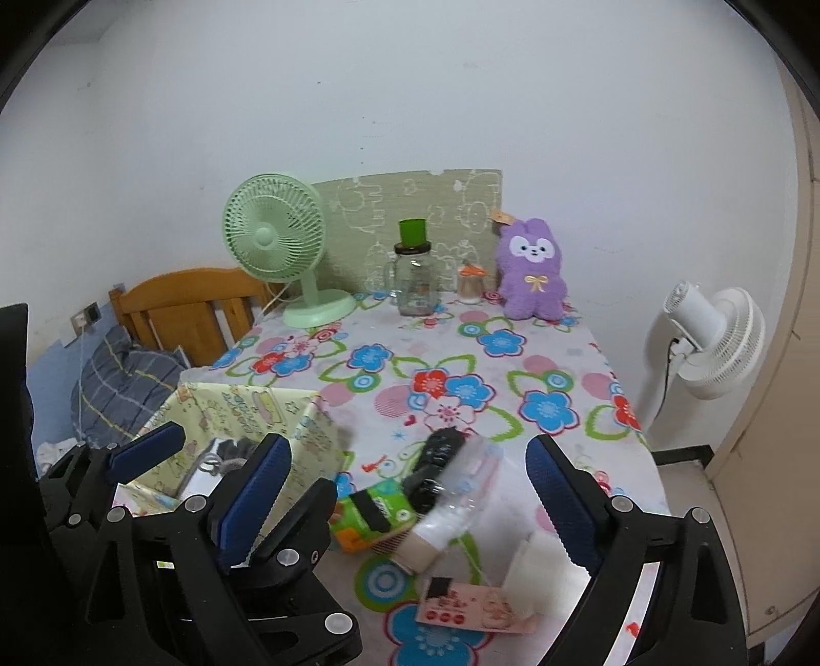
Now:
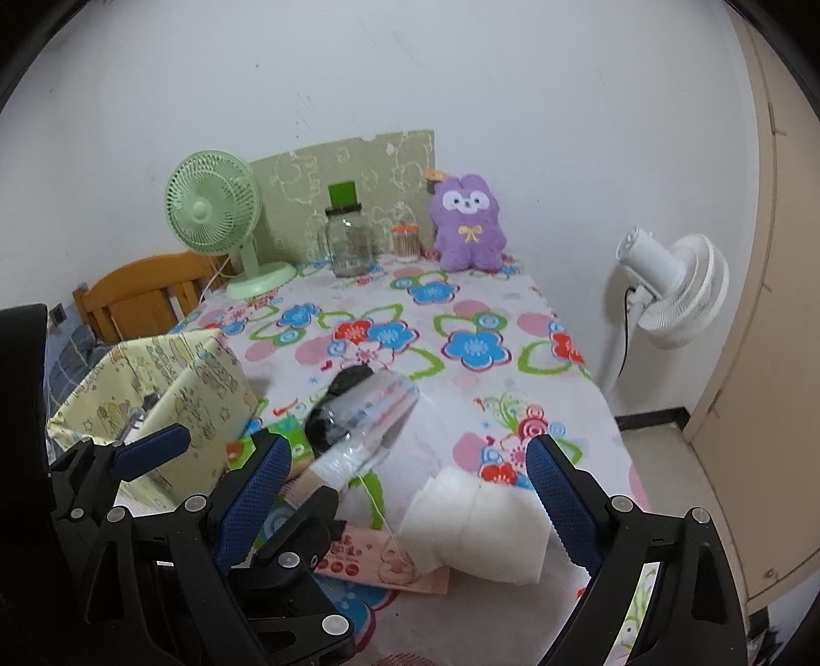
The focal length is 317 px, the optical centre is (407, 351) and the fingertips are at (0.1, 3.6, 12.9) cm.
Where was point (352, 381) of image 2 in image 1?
[449, 449]
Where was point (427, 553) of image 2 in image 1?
[526, 604]
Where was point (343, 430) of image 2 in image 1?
[451, 501]
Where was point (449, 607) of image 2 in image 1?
[534, 642]
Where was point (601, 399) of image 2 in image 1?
[653, 465]
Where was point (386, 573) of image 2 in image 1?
[488, 620]
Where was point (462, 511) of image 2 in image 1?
[553, 569]
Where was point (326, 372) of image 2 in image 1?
[411, 428]
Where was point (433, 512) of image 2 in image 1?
[531, 570]
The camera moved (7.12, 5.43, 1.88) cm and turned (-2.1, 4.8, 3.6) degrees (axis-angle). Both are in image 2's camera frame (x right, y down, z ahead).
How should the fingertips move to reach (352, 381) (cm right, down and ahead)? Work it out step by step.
In image 1: (449, 449)
Lens distortion: small
Without the rotation = (449, 449) rotated by (2.1, -4.8, -3.6) degrees = (428, 434)
Disparity in x = 428 - 352 = 76 px
Pixels from centre = 428 - 407 = 21 px
Depth = (focal length × move right - pixels from centre × move ahead) / disparity = (317 × 7.12 - 21 × 1.88) / 76 = (2257.04 - 39.48) / 76 = 2217.56 / 76 = 29.2 cm
Right of the camera = (x - centre x) × depth / focal length = (352 - 407) × 29.2 / 317 = -5.1 cm
Down from the camera = (y - centre y) × depth / focal length = (381 - 351) × 29.2 / 317 = 2.8 cm
Offset = (right, down, depth) - fingertips = (-5.1, 2.8, 29.2) - (0.1, 3.6, 12.9) = (-5.2, -0.8, 16.3) cm
If I closed now, would that point be between the fingertips? no
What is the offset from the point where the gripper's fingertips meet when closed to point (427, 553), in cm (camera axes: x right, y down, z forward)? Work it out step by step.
In image 1: (526, 604)
Lens distortion: too large to triangulate
Estimated depth ≈ 15.5 cm
Right of the camera ≈ 1.1 cm
Down from the camera ≈ 11.7 cm
Offset = (right, down, depth) - fingertips = (1.1, 11.7, 15.5) - (0.1, 3.6, 12.9) = (1.0, 8.1, 2.6) cm
If I closed now, would that point be between the fingertips? no
